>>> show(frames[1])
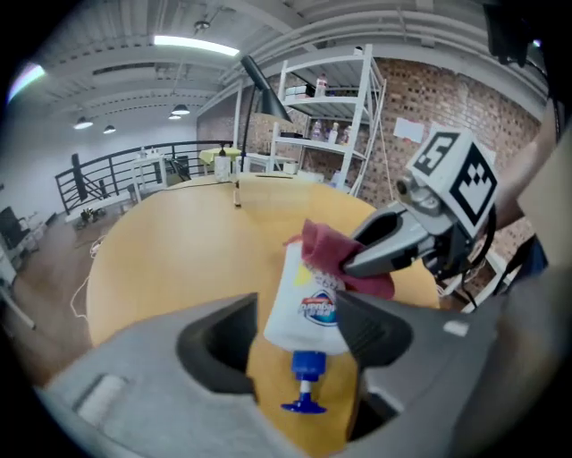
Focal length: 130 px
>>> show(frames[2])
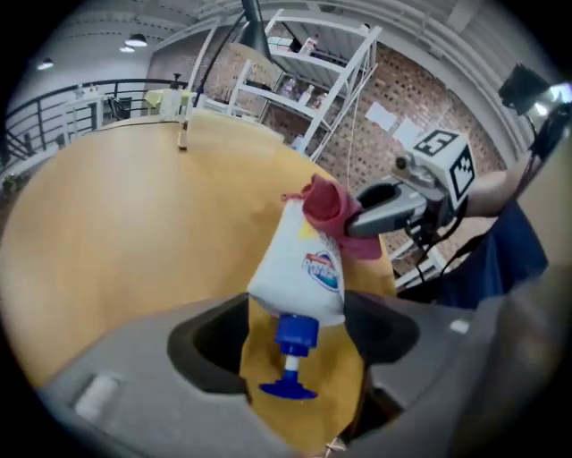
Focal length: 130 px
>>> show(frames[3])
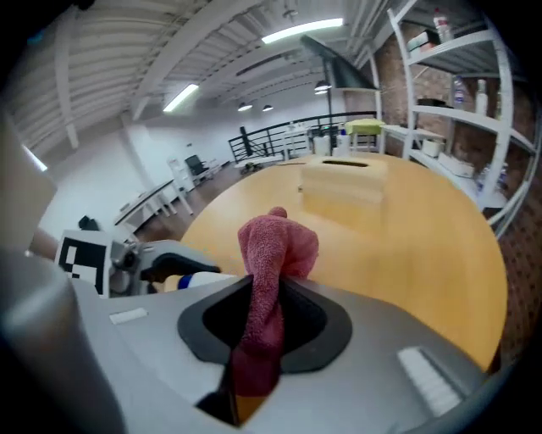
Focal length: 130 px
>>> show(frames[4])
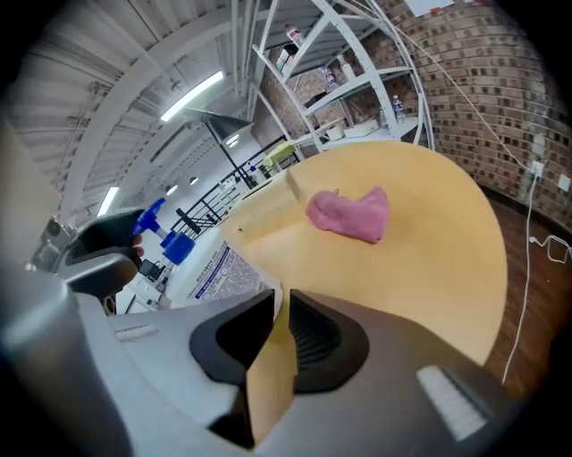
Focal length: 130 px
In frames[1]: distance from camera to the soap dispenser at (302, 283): 14.2 centimeters
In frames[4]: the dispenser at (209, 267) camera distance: 12.1 centimeters
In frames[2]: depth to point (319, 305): 10.5 centimeters
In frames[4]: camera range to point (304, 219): 29.5 centimeters
